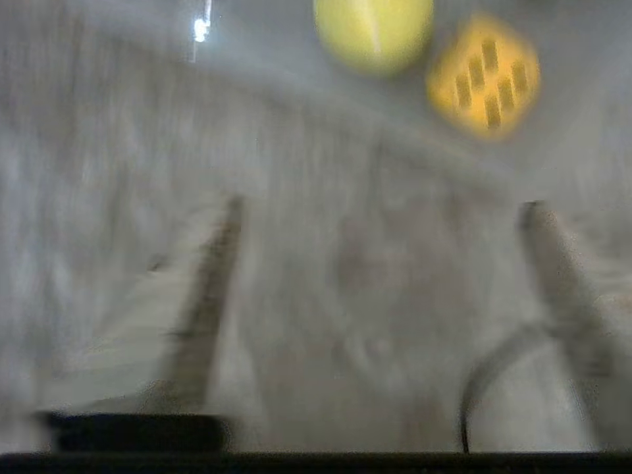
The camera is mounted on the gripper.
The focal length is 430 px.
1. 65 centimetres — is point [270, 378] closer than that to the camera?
Yes
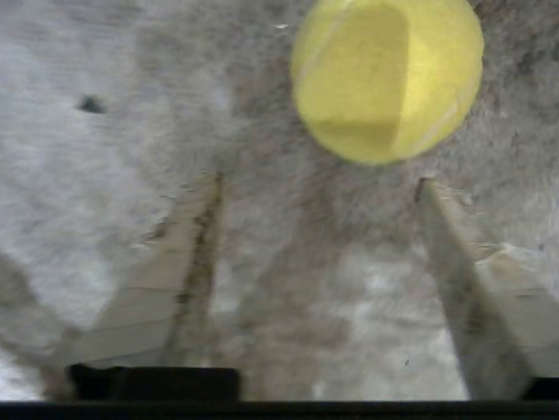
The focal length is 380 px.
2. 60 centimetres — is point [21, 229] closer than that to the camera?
Yes
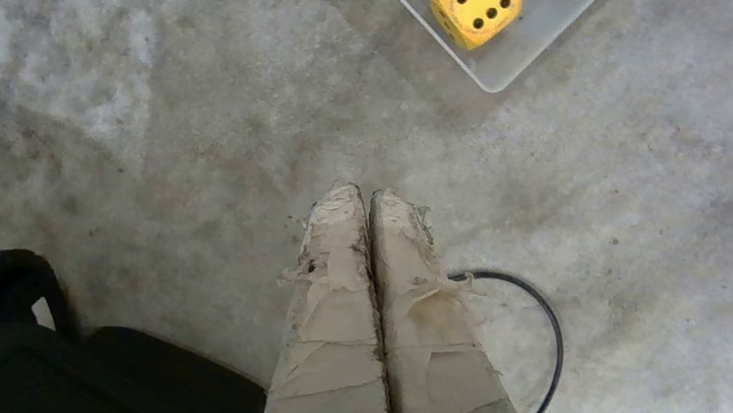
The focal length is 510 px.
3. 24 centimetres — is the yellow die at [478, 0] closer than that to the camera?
No
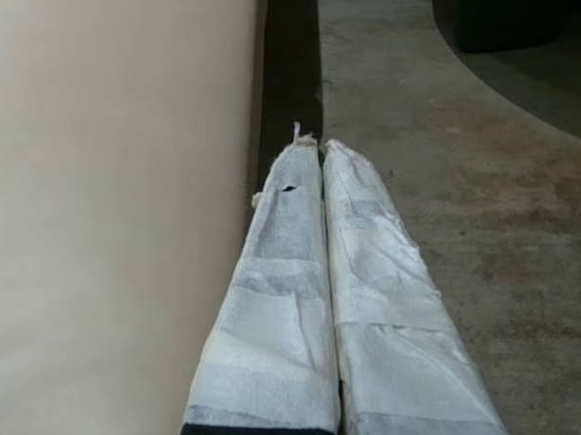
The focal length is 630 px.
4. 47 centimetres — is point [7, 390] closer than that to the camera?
Yes
